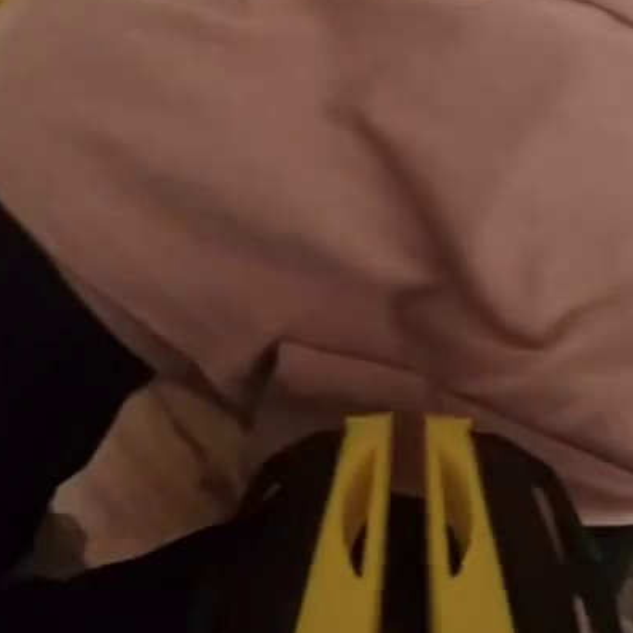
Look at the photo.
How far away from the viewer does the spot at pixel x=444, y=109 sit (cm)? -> Around 13.6 centimetres.
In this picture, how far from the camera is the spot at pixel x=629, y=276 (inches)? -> Estimated at 5.2 inches.
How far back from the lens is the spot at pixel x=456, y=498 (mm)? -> The camera is 83 millimetres from the spot at pixel x=456, y=498.
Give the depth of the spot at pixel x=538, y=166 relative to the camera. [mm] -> About 132 millimetres.
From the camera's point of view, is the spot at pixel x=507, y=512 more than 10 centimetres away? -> No
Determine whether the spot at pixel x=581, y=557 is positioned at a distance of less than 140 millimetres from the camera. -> Yes
